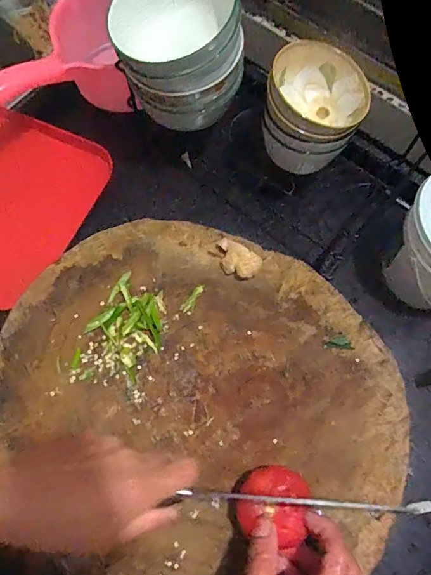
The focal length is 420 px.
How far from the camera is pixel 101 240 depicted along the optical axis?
1.597 ft

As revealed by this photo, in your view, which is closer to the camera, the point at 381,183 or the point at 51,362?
the point at 51,362

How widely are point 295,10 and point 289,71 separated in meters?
0.150

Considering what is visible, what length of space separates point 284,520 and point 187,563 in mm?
105

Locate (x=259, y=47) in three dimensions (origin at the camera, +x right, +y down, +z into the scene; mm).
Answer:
(59, -319, 564)

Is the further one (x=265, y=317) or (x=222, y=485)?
(x=265, y=317)

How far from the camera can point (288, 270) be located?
476 mm

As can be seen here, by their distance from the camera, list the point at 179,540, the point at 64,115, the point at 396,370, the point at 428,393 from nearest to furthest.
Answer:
1. the point at 179,540
2. the point at 396,370
3. the point at 428,393
4. the point at 64,115

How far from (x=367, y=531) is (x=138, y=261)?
352 millimetres

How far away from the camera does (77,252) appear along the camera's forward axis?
19.00 inches

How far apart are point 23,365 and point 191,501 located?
217mm

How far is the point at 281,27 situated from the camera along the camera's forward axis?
57.8 centimetres

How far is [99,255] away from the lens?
0.481 meters

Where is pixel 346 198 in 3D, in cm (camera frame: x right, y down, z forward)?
(16.8, -11.4, 54.3)

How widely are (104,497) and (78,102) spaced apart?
1.793ft

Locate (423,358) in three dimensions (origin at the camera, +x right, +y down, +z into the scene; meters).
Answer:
(0.254, 0.086, 0.518)

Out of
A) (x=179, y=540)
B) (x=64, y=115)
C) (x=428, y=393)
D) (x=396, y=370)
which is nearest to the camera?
(x=179, y=540)

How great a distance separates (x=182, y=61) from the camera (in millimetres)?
414

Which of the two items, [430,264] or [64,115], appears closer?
[430,264]

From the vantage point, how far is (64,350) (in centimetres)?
44.6

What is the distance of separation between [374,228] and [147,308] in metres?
0.307

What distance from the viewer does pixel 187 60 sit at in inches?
16.33

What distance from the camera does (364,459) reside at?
1.350 feet
